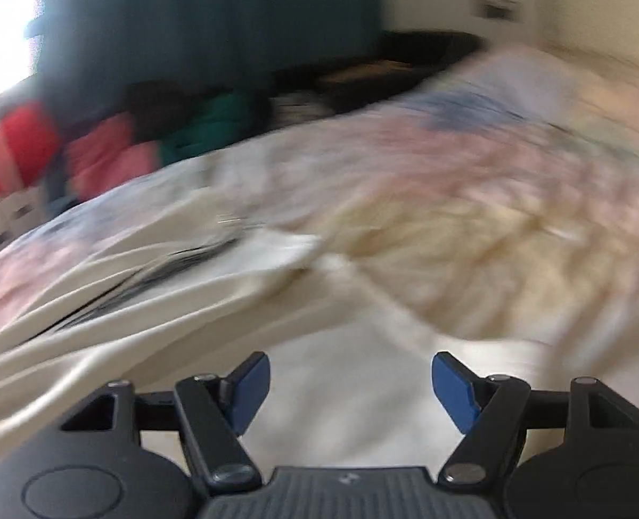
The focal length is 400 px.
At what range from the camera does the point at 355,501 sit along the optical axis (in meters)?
0.051

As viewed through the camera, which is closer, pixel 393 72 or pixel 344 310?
pixel 344 310

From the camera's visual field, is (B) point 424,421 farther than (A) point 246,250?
No

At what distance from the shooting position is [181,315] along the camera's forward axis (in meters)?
0.282

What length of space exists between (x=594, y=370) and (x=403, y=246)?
0.200 meters

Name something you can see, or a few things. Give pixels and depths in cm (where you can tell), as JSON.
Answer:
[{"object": "cream trousers", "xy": [141, 298]}, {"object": "pastel sheet", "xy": [530, 191], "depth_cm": 40.3}]

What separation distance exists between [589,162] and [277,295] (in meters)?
0.458

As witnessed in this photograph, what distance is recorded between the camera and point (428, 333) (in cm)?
24.7

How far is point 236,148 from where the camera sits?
613 millimetres

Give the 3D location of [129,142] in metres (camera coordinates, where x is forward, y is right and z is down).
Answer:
(1.181, -0.643, -0.391)

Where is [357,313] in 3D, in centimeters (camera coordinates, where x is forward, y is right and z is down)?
(27.1, 2.6, 3.7)

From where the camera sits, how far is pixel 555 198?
0.380 m

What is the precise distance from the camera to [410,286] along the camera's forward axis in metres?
0.308

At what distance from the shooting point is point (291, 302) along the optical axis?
29.3 cm

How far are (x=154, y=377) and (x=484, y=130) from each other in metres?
0.590

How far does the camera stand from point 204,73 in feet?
4.663

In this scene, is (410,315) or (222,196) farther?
(222,196)

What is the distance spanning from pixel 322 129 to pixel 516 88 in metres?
0.404
